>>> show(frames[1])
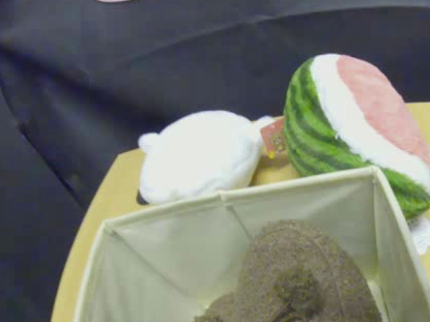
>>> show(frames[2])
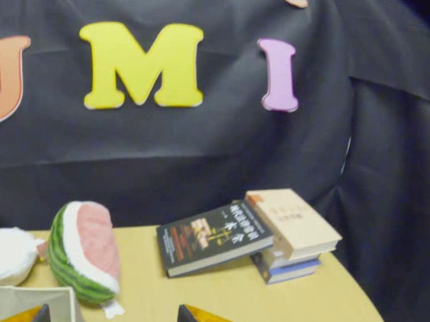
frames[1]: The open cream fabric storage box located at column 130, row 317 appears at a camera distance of 22.7 centimetres.
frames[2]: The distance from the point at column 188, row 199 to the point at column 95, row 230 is 42.6 centimetres.
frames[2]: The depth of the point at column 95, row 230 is 45.8 centimetres.
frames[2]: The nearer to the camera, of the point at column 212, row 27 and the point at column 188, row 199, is the point at column 212, row 27.
